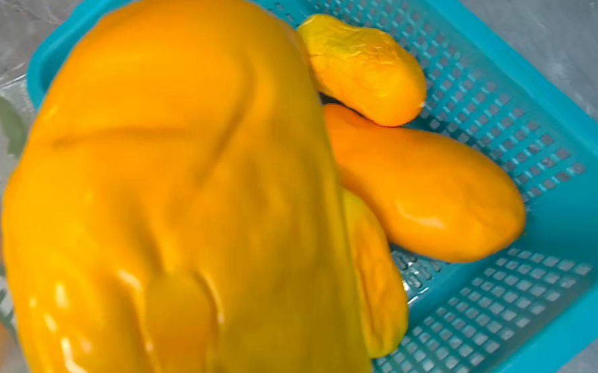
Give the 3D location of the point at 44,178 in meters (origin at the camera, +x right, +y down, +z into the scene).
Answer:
(-0.036, -0.001, 0.058)

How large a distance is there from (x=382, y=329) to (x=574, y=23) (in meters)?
0.28

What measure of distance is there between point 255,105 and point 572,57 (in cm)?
40.5

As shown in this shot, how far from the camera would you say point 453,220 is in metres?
0.32

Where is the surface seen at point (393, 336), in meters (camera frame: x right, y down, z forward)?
(0.058, 0.091, 0.326)

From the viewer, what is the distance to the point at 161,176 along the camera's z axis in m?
0.06

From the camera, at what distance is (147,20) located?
0.07m

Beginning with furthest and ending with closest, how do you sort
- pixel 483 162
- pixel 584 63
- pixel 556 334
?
pixel 584 63 > pixel 483 162 > pixel 556 334

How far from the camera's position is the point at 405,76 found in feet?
1.06

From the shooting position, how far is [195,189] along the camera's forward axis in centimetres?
6.1

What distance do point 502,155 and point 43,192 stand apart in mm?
326

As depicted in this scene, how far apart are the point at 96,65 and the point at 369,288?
281 mm

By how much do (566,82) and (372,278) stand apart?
0.22m

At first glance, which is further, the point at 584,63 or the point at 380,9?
the point at 584,63

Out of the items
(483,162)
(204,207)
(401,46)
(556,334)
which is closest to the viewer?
(204,207)

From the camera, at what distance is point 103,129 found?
6.2cm

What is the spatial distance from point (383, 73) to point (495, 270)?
14.7 cm

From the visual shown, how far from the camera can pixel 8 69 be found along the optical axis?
43.0 centimetres

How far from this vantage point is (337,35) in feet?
1.16

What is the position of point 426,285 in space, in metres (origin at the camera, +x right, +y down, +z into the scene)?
(0.090, 0.067, 0.368)

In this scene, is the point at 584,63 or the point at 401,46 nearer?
the point at 401,46

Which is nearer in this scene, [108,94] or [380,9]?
[108,94]

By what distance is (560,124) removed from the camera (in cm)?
28.6
